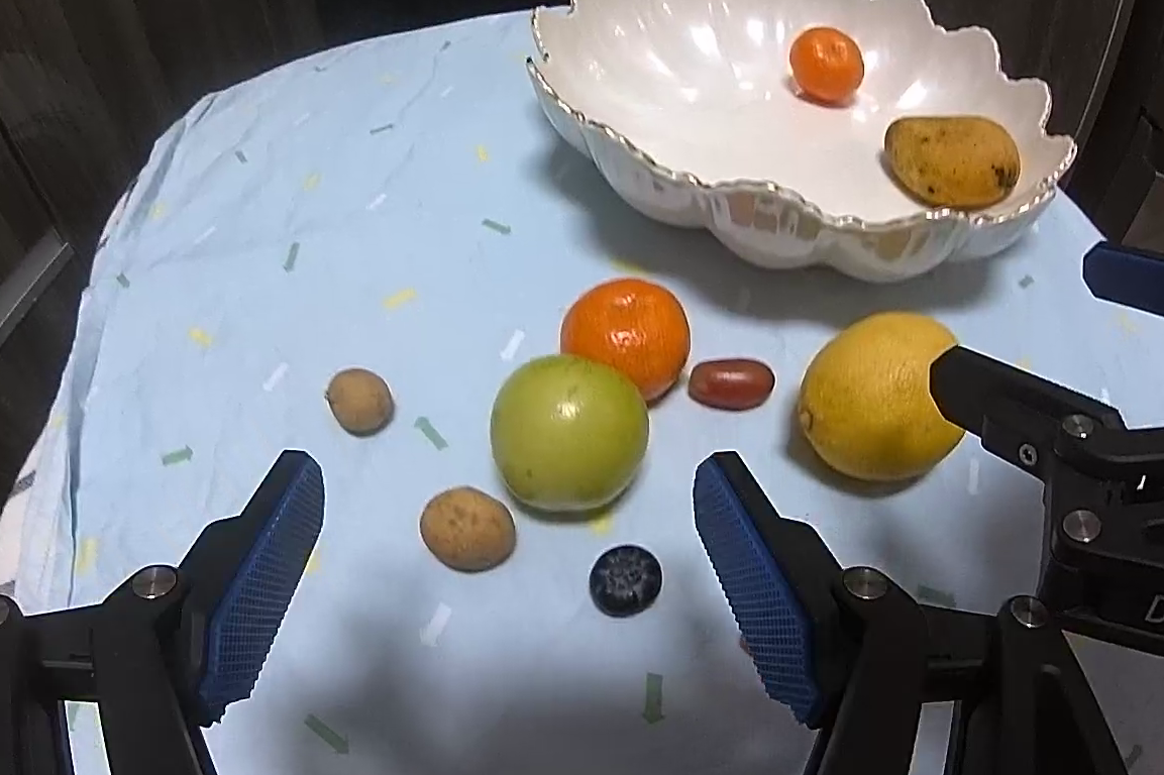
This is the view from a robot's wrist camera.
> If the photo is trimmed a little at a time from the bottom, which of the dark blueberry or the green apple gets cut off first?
the dark blueberry
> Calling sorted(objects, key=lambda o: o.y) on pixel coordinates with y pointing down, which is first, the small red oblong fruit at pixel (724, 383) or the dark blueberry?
the small red oblong fruit
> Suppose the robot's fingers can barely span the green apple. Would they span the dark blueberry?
yes
